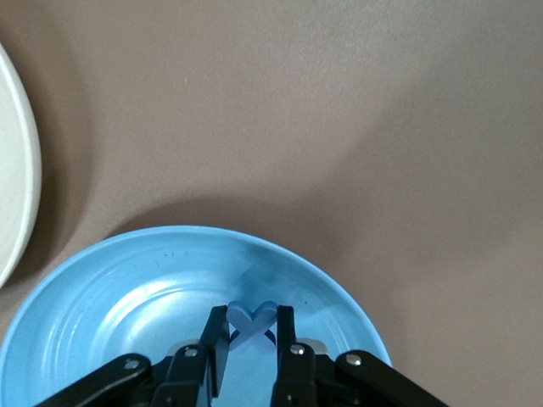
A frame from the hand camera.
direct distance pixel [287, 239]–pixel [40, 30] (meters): 0.16
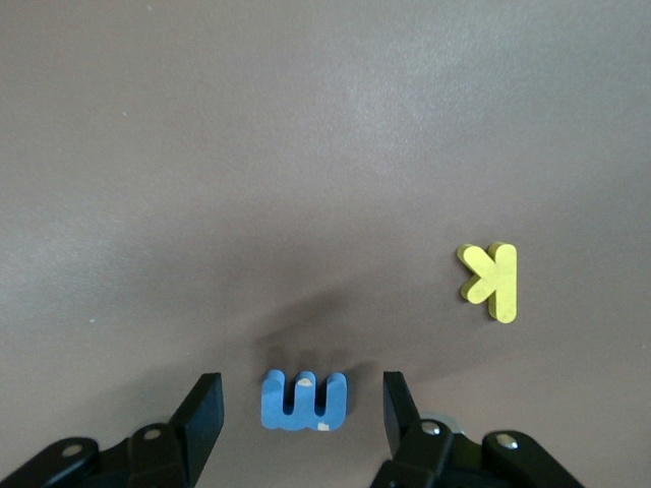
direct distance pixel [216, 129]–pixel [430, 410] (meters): 0.15
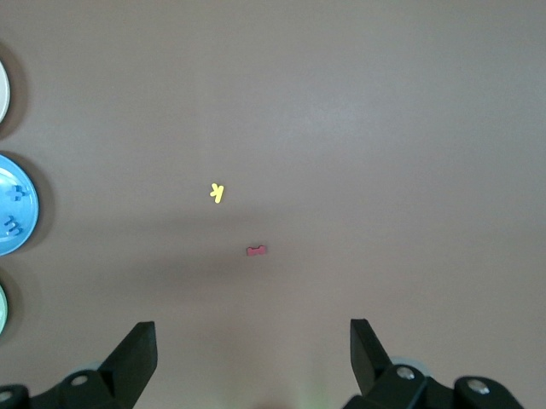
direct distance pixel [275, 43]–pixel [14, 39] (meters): 0.46
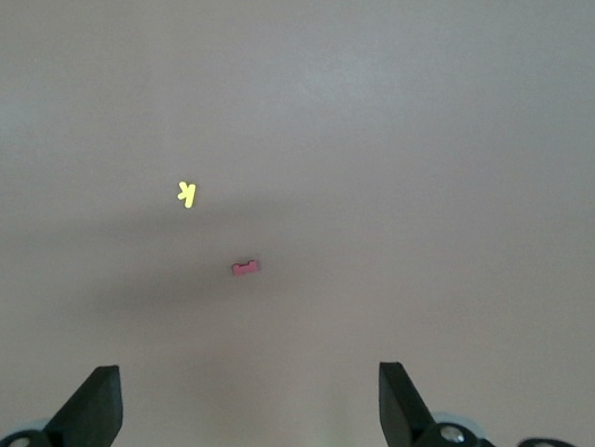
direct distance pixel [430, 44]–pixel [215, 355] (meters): 0.53
